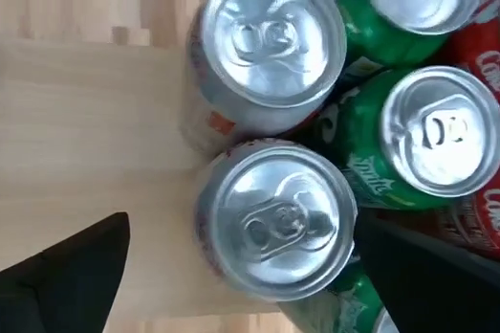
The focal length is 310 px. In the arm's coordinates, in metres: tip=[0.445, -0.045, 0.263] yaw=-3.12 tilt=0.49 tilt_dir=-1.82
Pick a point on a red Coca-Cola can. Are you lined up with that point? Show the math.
Red Coca-Cola can: at (481, 49)
Going straight down, the gripper lands at: (251, 224)
Offset right in the image ≈ 0.109 m
Offset up in the image ≈ 0.078 m
Image right, in the arm's axes = (cos(yaw), sin(yaw)) = (cos(-3.12), sin(-3.12)) = (-1.000, -0.022)
Image up, in the arm's axes = (-sin(yaw), cos(yaw)) = (0.022, -1.000)
Move = offset right × image right + offset up × image up = 0.109 × (-1.000, -0.022) + 0.078 × (0.022, -1.000) = (-0.107, -0.080) m
Target = tip + move = (0.445, -0.045) + (-0.107, -0.080) = (0.338, -0.125) m
Distance to move = √((-0.107)² + (-0.080)²) = 0.134 m
Lined up (within 0.02 m)? 0.134 ≥ 0.02, so no
